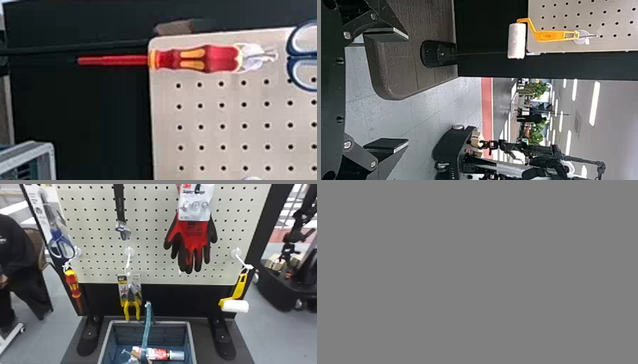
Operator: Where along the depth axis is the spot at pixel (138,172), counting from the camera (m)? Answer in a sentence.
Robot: Along the camera's viewing axis, the spot at pixel (138,172) is 0.498 m out.
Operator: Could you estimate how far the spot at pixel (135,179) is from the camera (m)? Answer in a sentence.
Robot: In this image, the depth of the spot at pixel (135,179) is roughly 0.498 m.
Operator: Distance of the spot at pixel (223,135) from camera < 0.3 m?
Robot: no
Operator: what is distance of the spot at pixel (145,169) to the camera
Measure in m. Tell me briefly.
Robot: The depth of the spot at pixel (145,169) is 0.496 m.
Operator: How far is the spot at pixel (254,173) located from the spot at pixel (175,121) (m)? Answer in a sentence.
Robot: Going straight from the spot at pixel (254,173) to the spot at pixel (175,121) covers 0.128 m.
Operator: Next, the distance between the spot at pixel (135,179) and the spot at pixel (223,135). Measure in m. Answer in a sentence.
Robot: The distance of the spot at pixel (135,179) from the spot at pixel (223,135) is about 0.163 m.
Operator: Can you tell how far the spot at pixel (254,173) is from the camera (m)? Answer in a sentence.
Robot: As far as I can tell, the spot at pixel (254,173) is 0.430 m from the camera.
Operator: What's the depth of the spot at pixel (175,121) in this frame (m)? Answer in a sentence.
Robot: The z-distance from the camera to the spot at pixel (175,121) is 0.441 m.
